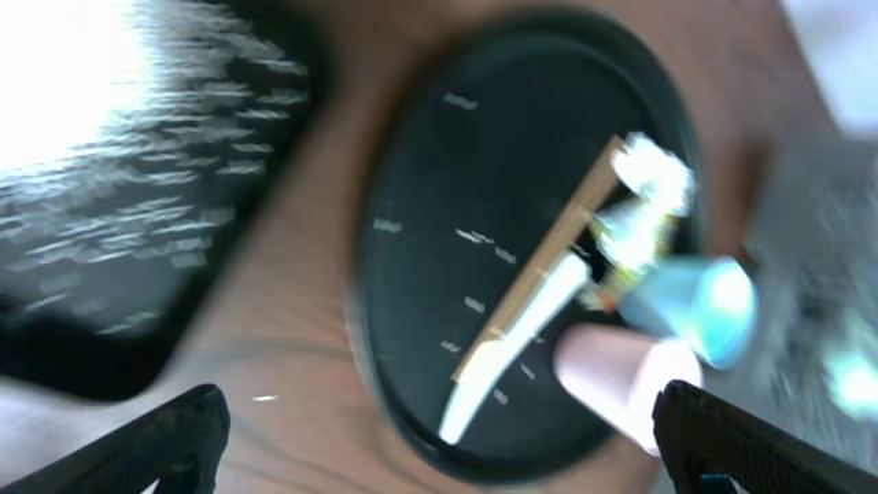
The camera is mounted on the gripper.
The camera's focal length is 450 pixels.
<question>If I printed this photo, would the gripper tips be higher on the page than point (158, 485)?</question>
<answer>yes</answer>
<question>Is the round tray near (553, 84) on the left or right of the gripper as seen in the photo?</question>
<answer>right</answer>
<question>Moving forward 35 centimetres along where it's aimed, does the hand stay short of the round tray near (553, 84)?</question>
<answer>no</answer>
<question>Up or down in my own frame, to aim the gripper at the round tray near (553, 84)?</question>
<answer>up</answer>
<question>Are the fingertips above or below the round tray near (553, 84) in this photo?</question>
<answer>below</answer>
